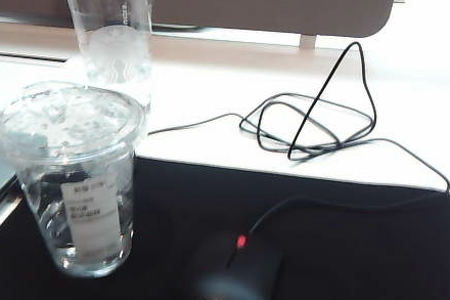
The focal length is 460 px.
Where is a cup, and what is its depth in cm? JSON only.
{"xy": [66, 136], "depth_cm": 26.9}
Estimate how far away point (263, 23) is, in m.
0.665
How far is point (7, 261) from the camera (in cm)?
34.0
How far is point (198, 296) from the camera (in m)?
0.278
